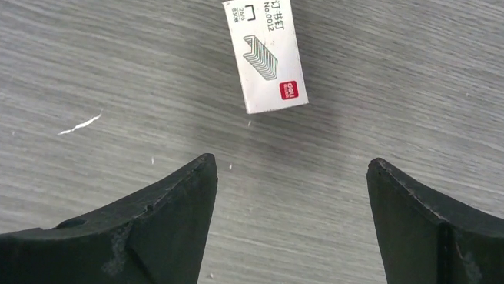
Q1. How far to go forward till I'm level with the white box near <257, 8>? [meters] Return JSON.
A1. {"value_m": 0.057}

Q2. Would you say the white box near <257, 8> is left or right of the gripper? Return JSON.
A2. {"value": "left"}

